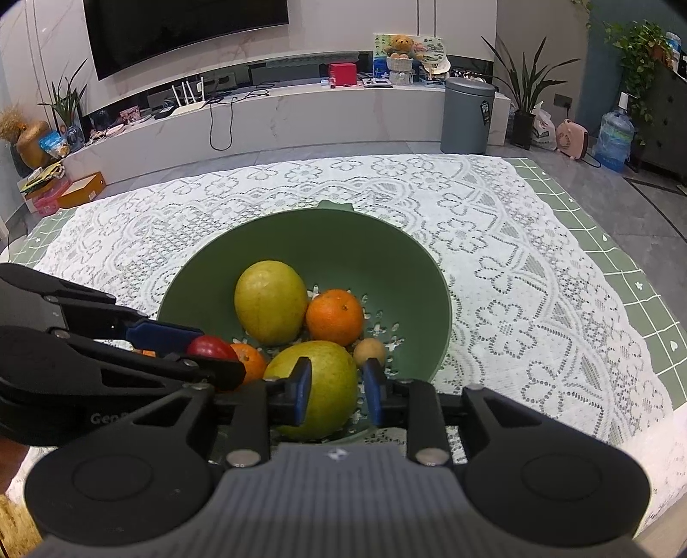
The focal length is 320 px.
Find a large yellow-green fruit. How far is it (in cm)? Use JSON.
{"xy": [270, 295], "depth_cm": 23.6}
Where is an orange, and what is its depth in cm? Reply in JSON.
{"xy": [335, 314], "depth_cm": 24.1}
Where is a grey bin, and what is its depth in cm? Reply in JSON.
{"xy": [468, 101], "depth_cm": 121.2}
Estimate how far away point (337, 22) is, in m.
1.282
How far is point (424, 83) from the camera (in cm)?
144.6
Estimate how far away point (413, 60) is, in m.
1.390
